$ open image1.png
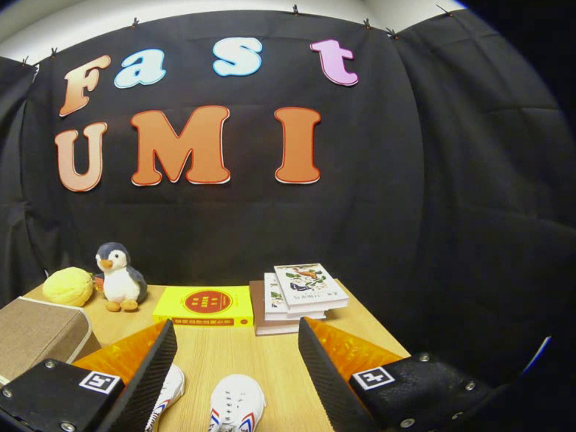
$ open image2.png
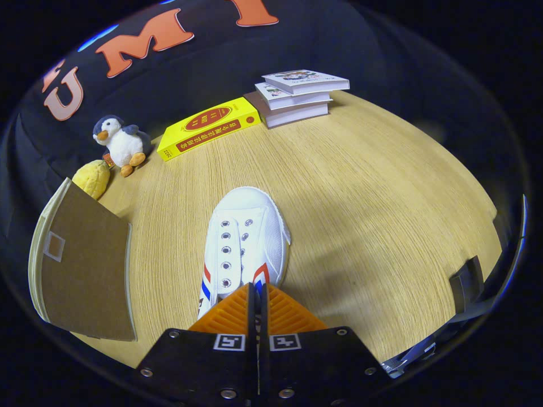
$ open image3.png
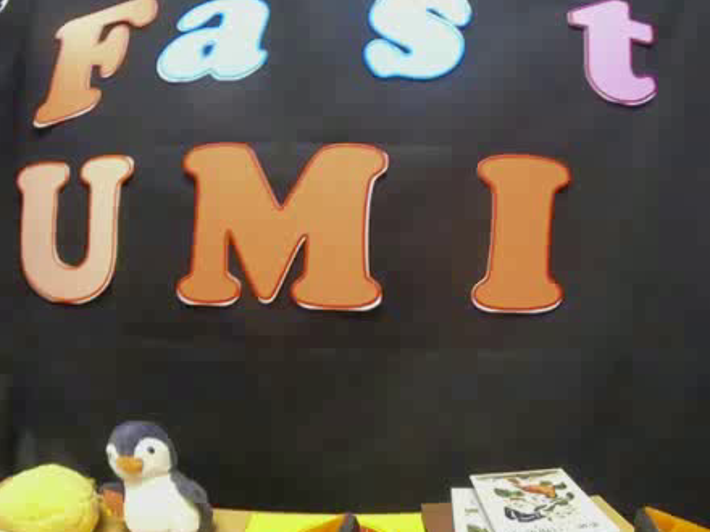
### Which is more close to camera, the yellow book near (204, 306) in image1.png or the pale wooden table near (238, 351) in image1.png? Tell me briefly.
The pale wooden table is closer to the camera.

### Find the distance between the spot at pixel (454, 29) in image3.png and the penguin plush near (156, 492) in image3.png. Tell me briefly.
The distance is about 41.5 inches.

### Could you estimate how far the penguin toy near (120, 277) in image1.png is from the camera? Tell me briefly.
I'd estimate 21.9 inches.

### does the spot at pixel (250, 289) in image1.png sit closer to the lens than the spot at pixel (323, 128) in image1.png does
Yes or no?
Yes.

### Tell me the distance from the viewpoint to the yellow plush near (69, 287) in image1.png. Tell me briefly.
It's 18.0 inches away.

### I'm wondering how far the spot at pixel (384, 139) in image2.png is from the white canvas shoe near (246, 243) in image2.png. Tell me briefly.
Roughly 12.7 inches in a straight line.

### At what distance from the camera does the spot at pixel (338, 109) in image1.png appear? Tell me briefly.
33.5 inches or so.

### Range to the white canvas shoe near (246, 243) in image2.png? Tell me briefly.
Roughly 6.5 inches.

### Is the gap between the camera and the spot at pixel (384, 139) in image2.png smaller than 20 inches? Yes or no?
Yes.

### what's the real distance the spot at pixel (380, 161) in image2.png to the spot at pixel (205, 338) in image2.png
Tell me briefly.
Close to 12.4 inches.

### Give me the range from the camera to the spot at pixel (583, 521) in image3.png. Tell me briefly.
Close to 21.8 inches.

